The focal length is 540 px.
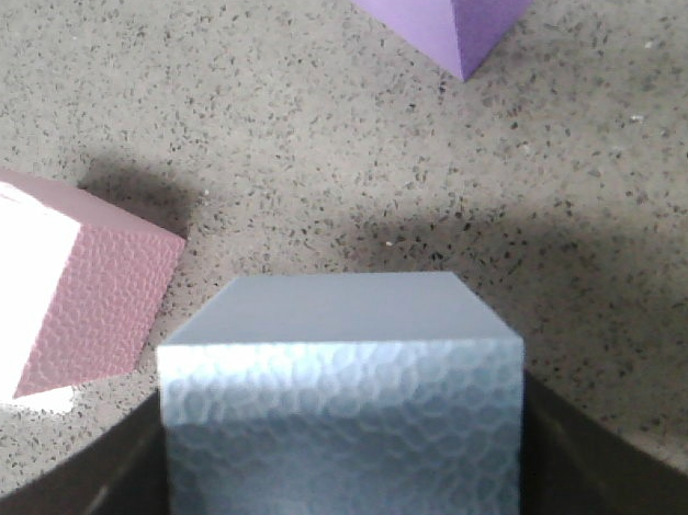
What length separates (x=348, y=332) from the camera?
0.088 meters

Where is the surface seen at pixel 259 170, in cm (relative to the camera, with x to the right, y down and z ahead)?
(-3.4, -3.5, 21.7)

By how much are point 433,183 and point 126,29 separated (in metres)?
0.154

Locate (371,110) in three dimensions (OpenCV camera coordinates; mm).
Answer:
(10, -56, 206)

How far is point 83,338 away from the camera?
0.617 feet

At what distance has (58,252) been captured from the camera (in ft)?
0.545

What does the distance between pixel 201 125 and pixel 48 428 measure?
0.146 metres

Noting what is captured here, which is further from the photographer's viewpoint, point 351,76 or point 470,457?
point 351,76

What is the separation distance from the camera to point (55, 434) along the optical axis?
23.4 cm

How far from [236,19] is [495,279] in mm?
149

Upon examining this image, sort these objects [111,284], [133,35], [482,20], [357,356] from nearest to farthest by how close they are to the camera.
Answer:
[357,356]
[482,20]
[111,284]
[133,35]

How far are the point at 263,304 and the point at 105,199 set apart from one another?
0.157 meters

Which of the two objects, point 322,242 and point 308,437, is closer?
point 308,437

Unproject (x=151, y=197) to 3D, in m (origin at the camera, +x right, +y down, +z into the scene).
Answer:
(-0.081, -0.025, 0.228)

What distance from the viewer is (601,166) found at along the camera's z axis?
0.184m

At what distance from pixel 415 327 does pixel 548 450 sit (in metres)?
0.027

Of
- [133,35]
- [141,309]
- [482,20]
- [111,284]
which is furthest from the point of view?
[133,35]

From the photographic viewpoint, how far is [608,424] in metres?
0.178

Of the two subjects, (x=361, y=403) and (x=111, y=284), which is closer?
(x=361, y=403)

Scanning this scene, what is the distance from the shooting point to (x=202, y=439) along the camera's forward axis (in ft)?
0.277

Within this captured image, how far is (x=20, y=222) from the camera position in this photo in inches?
6.72

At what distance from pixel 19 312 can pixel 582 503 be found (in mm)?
164

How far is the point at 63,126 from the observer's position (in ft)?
0.797
